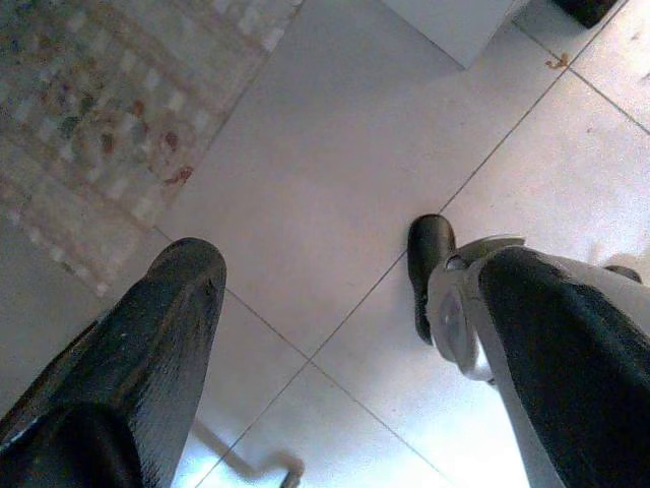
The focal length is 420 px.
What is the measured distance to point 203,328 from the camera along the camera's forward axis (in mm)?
85

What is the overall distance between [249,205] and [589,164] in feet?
1.64

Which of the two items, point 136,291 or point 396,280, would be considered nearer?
point 136,291

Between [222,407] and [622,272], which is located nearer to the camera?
[622,272]

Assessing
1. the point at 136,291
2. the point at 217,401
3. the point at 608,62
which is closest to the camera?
the point at 136,291

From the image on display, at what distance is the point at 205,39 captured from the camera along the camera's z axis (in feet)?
2.08

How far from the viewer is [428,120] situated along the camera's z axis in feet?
1.97

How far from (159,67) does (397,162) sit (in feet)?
1.31

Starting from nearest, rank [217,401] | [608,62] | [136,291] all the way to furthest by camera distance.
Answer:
[136,291], [608,62], [217,401]

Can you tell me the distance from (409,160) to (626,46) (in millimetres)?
328

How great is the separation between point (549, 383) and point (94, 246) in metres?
0.75

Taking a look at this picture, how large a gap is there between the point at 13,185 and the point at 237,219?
396mm

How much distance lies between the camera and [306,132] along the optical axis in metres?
0.62

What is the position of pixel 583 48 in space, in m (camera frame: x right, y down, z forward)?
(0.353, -0.266, 0.571)

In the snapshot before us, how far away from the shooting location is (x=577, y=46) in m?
0.57

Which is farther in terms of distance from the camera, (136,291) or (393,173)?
(393,173)

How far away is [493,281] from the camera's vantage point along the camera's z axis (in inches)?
3.95

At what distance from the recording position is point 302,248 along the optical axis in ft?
2.11

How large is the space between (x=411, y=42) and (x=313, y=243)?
32.6 centimetres

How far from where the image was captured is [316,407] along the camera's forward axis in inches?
26.18

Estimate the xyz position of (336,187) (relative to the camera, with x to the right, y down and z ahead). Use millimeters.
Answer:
(11, -80, 626)

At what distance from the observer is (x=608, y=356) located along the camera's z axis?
0.198 feet

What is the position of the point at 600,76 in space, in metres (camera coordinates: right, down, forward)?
(0.378, -0.227, 0.571)
